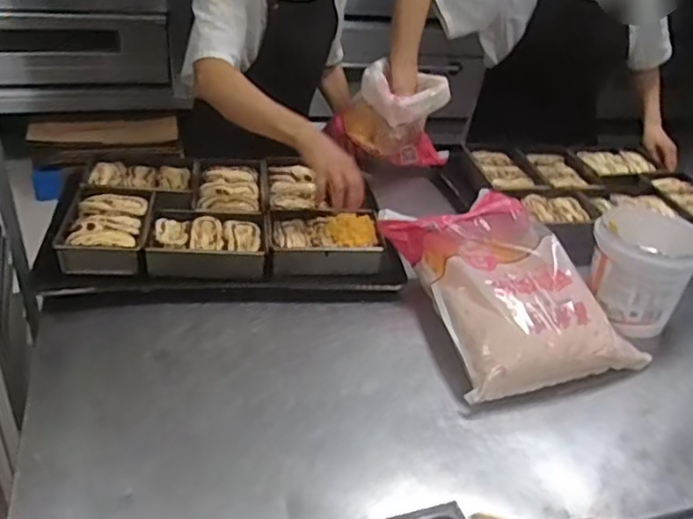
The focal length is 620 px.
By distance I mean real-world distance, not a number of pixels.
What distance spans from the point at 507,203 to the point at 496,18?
52.6 centimetres

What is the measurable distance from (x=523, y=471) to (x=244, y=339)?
42.2cm

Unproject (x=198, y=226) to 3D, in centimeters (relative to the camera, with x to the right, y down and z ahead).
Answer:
(-24.9, -5.6, 104.1)

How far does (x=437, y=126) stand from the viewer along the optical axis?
2085 millimetres

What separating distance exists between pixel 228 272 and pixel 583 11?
3.213 feet

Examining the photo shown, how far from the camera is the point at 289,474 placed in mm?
728

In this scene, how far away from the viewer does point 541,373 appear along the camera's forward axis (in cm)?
85.9

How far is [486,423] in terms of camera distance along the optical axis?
842 millimetres

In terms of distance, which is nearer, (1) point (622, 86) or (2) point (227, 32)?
(2) point (227, 32)

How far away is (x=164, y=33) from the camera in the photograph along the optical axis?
2.568m

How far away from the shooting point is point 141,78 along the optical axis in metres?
2.674

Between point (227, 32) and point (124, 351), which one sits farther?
point (227, 32)

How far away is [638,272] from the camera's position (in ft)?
3.123

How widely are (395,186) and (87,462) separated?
0.872 metres

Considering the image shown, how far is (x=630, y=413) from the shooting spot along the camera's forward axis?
2.861ft

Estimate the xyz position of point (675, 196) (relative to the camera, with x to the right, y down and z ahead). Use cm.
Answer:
(69.8, -13.4, 132.4)

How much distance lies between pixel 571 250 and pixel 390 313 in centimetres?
42.8

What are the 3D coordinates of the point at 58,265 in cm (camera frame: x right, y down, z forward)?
(-43.9, 0.9, 94.5)

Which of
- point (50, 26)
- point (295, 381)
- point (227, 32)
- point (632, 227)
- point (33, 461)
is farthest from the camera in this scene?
point (50, 26)

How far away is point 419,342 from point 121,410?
1.420ft

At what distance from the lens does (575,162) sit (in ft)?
4.496

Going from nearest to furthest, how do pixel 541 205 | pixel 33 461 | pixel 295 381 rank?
pixel 33 461
pixel 295 381
pixel 541 205

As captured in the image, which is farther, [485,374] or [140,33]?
[140,33]
